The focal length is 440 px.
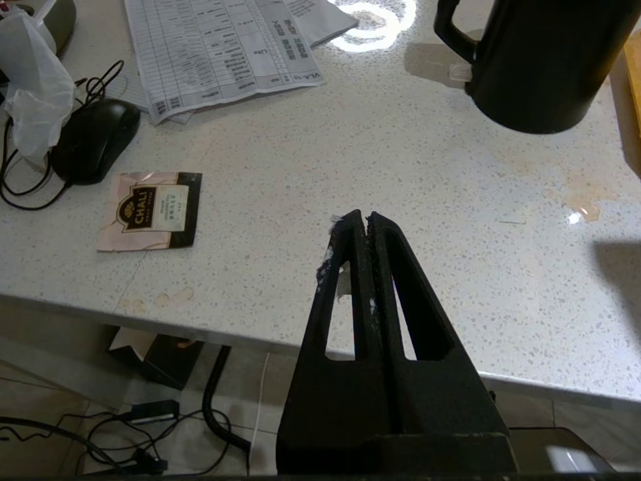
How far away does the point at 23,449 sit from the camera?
42.34 inches

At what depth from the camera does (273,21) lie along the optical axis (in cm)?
56.9

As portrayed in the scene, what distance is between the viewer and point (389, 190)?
0.43 m

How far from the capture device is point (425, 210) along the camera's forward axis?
0.42 m

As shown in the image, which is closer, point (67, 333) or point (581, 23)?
point (581, 23)

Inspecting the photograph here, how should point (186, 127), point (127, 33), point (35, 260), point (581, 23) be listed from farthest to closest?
point (127, 33)
point (186, 127)
point (35, 260)
point (581, 23)

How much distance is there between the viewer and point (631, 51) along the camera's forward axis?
0.49m

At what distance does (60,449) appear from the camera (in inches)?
43.56

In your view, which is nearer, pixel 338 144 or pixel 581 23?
pixel 581 23

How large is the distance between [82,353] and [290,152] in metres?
0.80

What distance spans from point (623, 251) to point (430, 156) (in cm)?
20.0

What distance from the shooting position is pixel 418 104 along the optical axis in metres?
0.49

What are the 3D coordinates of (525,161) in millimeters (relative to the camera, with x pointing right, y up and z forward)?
(212, 82, 446)

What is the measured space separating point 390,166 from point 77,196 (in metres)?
0.32

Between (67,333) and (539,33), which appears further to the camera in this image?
(67,333)

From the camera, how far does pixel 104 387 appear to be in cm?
108.1

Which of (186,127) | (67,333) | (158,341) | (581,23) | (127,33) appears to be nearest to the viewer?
(581,23)

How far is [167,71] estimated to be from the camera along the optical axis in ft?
1.69

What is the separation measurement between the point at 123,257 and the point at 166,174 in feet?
0.31

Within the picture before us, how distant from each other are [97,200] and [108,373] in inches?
32.11

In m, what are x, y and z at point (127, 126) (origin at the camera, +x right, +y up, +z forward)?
(-0.205, 0.121, 0.458)

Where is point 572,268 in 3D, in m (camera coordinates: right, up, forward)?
(0.224, -0.025, 0.381)

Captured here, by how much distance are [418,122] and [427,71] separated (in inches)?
3.47
